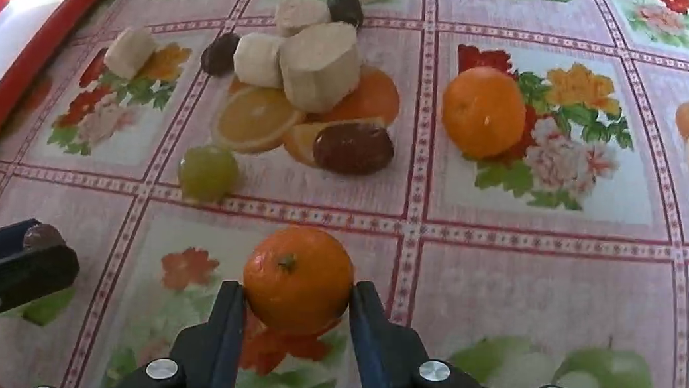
Q: Suppose you list the objects from nearest to farthest relative to the camera. Is the green grape @ (209, 171) listed earlier than the small tangerine @ (298, 280)?
A: No
Q: For a vector drawn from the date to the green grape @ (209, 171) in image coordinates, does its horizontal component point left or right?
A: Right
Q: If the two objects were actually the same size, which would look bigger in the image, the small tangerine @ (298, 280) or the green grape @ (209, 171)?
A: The small tangerine
Q: Quick one: tapping the date to move it farther from the small tangerine @ (298, 280). left or right side, as seen in the image?
A: Right
